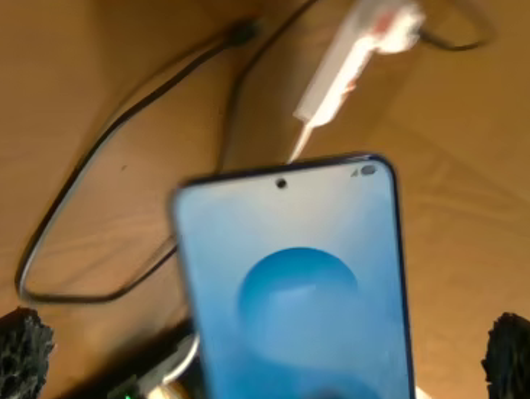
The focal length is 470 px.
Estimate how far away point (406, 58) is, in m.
0.811
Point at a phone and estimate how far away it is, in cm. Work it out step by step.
Pixel: (290, 228)
Edge pixels: (192, 310), (405, 291)
Size in pixels = sqrt((405 - 192)**2 + (310 - 291)**2) = 214 px
True size ~ 7.1 cm
Distance from the camera = focal length * true size / size in pixels = 470 * 7.1 / 214 = 15.6 cm
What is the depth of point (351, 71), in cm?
50.0
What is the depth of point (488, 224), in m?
0.830
